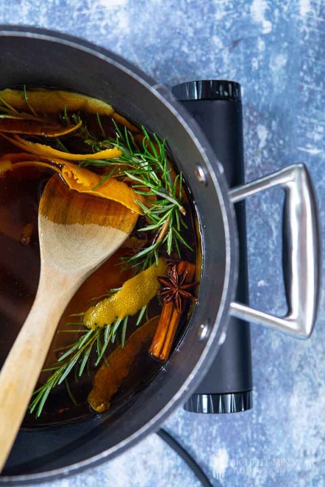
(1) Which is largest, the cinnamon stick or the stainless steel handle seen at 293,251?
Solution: The stainless steel handle.
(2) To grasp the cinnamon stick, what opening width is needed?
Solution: 1.3 cm.
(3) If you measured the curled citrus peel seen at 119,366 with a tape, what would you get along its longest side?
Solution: 7.8 cm.
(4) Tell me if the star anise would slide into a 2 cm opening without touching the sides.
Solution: No.
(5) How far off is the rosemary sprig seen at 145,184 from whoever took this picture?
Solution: 60.0 cm.
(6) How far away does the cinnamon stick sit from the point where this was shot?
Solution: 61.1 cm.
